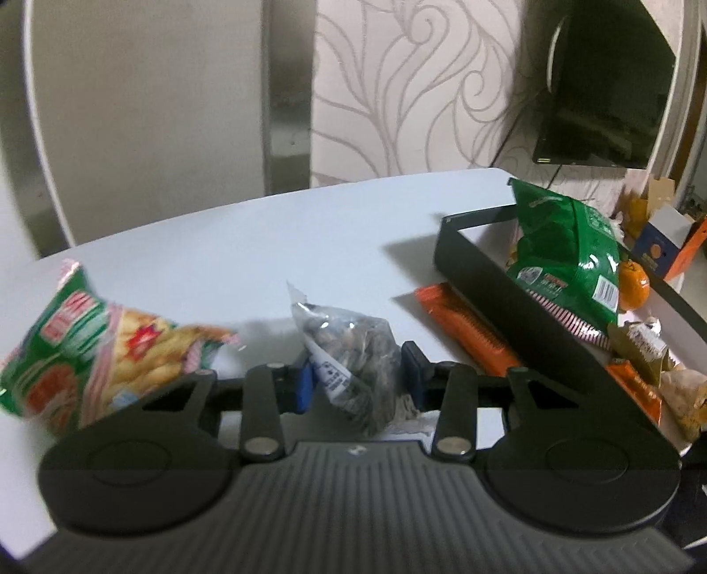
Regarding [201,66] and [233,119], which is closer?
[201,66]

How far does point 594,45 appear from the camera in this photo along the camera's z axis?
0.408 meters

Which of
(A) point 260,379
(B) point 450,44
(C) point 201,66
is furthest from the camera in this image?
(B) point 450,44

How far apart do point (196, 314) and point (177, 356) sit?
0.244 feet

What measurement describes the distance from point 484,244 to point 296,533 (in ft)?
0.814

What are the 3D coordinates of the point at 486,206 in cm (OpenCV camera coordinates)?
(14.5, -7.5, 34.6)

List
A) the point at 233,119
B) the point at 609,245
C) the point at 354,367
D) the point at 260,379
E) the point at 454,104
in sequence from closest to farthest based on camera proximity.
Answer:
1. the point at 260,379
2. the point at 354,367
3. the point at 609,245
4. the point at 233,119
5. the point at 454,104

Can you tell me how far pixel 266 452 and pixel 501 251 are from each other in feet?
0.784

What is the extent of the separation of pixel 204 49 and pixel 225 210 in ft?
0.585

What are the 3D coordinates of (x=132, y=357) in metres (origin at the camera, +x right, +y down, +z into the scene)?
(-0.103, 0.039, 0.120)

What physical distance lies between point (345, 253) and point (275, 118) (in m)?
0.196

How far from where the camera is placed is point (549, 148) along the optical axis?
541 mm

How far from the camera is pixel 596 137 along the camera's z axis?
1.952ft

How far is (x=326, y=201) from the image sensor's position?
1.048 ft

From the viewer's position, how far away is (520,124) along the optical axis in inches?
22.75

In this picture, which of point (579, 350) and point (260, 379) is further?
point (579, 350)

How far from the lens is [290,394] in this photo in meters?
0.100

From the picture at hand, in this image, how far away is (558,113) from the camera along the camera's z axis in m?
0.489

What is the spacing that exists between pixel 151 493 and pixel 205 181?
0.369 m

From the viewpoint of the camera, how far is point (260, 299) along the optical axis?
0.209m

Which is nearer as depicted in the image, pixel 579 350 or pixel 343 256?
pixel 579 350

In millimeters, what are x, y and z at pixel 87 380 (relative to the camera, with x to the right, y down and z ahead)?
(-108, 43, 93)

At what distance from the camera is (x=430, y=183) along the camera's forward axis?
377mm
